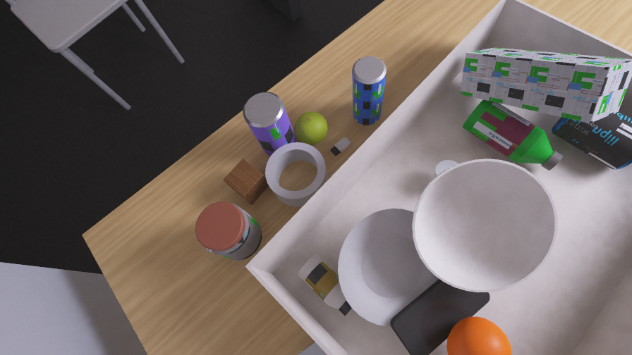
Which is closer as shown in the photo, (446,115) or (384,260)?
(384,260)

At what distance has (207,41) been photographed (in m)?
1.864

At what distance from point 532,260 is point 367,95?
32.4 cm

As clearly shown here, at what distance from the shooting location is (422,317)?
449 mm

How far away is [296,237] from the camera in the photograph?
52.0 centimetres

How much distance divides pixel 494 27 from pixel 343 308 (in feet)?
1.839

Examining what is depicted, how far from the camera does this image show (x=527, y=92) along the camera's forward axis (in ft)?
1.560

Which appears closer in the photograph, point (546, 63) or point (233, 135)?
point (546, 63)

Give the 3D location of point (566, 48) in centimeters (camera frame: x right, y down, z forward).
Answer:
(40.9, -21.1, 54.2)

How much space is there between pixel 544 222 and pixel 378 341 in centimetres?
28.0

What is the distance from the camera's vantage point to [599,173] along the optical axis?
0.543m

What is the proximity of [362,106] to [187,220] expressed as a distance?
1.216ft

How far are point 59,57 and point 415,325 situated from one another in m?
2.409

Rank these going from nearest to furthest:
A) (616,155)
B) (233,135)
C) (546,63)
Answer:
(546,63) < (616,155) < (233,135)

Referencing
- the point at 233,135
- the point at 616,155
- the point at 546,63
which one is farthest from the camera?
the point at 233,135

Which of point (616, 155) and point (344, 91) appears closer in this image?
point (616, 155)

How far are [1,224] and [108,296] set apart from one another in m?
1.369

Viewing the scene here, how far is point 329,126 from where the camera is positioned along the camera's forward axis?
0.635 m

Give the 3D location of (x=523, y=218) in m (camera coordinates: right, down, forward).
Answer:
(0.273, 0.054, 0.436)

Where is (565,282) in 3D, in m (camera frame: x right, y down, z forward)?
(0.371, 0.156, 0.492)

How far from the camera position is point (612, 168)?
0.524 metres

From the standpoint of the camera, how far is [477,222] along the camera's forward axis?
1.517 ft

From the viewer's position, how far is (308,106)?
657 millimetres
